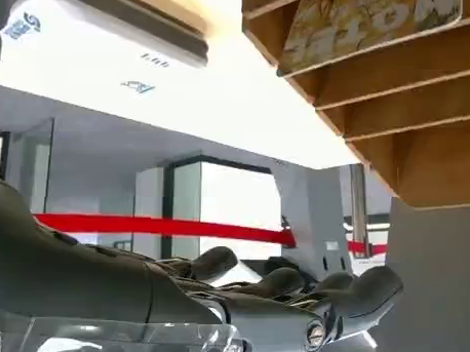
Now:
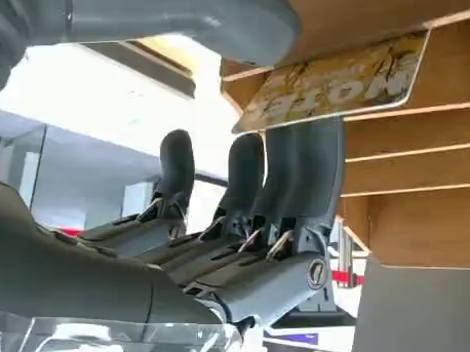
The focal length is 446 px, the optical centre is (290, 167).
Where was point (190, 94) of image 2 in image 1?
[202, 57]
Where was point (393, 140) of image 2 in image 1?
[423, 67]
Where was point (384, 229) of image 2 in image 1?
[411, 170]
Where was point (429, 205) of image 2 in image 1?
[457, 142]
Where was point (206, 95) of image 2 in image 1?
[218, 58]
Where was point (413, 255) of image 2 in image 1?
[443, 192]
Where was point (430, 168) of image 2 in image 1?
[460, 97]
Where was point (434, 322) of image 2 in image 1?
[464, 265]
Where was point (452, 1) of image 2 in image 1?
out of view
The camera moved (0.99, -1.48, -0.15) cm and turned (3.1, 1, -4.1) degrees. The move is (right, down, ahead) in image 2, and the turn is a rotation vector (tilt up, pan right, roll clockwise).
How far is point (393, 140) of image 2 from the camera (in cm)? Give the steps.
In image 1: (423, 67)
Lens distortion: small
Without the rotation = (423, 67) rotated by (-3.1, -1, 4.1) degrees = (419, 102)
Disparity in y = 102 - 140 = -38 px
Pixels from centre = 102 - 167 = -65 px
Depth = (focal length × move down - pixels from centre × move ahead) / disparity = (446 × (-1.48) - (-65) × (-0.15)) / (-38) = (-660.08 - 9.75) / (-38) = -669.83 / (-38) = 17.6 cm
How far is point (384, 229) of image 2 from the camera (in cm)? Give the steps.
In image 1: (411, 170)
Lens distortion: small
Without the rotation = (411, 170) rotated by (-3.1, -1, 4.1) degrees = (402, 202)
Disparity in y = 202 - 229 = -27 px
Pixels from centre = 202 - 167 = 35 px
Depth = (focal length × move down - pixels from centre × move ahead) / disparity = (446 × (-1.48) - 35 × (-0.15)) / (-27) = (-660.08 - (-5.25)) / (-27) = -654.83 / (-27) = 24.3 cm
